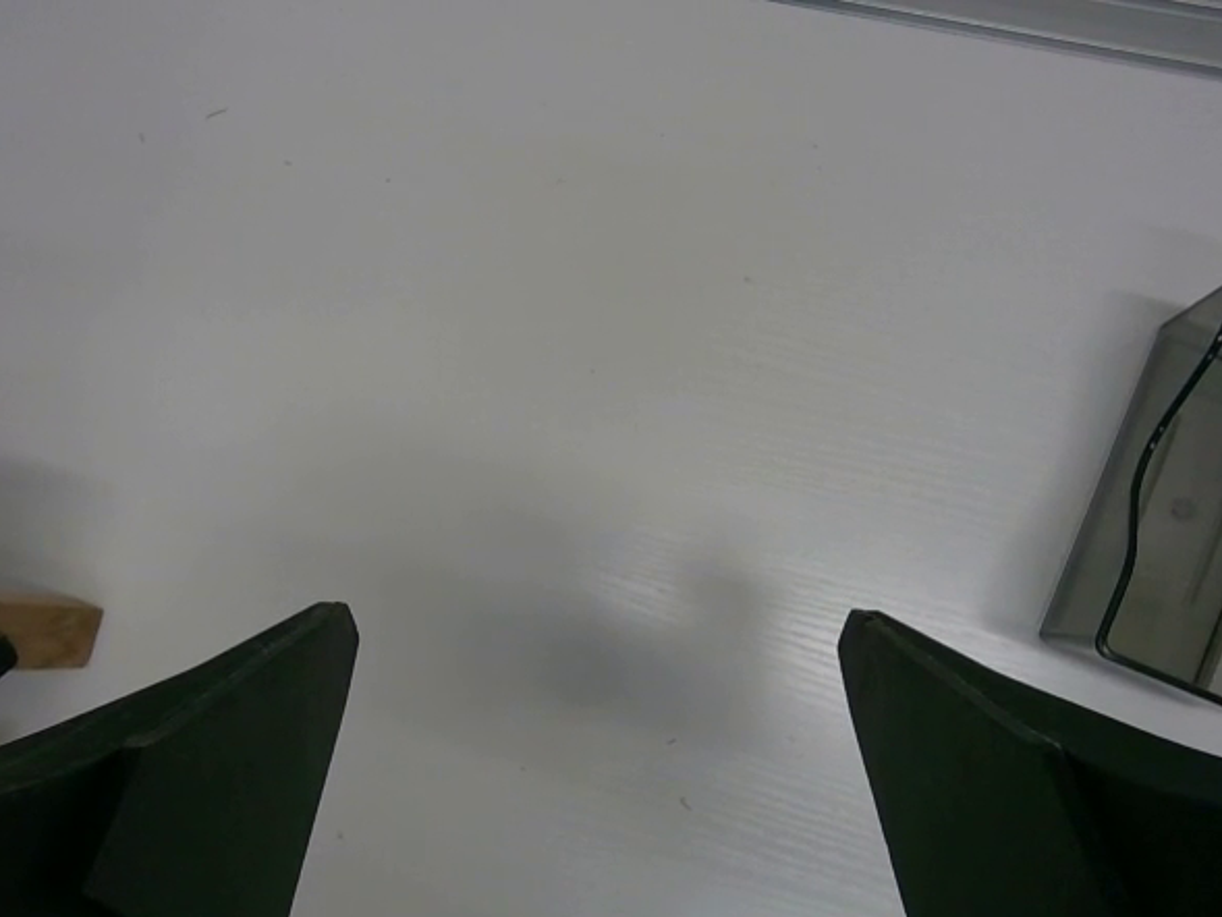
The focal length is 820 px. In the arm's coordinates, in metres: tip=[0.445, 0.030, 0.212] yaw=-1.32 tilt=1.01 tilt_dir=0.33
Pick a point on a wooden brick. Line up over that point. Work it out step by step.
Wooden brick: pixel (48, 627)
Going straight down, the gripper lands at: (656, 628)
Offset right in the image ≈ -0.276 m
Offset up in the image ≈ 0.003 m
Image right, in the arm's axes = (cos(yaw), sin(yaw)) = (cos(-1.32), sin(-1.32)) = (0.248, -0.969)
Image up, in the arm's axes = (-sin(yaw), cos(yaw)) = (0.969, 0.248)
Move = offset right × image right + offset up × image up = -0.276 × (0.248, -0.969) + 0.003 × (0.969, 0.248) = (-0.066, 0.268) m
New position = tip + move = (0.445, 0.030) + (-0.066, 0.268) = (0.379, 0.298) m
Distance to move = √((-0.066)² + 0.268²) = 0.276 m
Lined up already (within 0.02 m)? 0.276 ≥ 0.02, so no
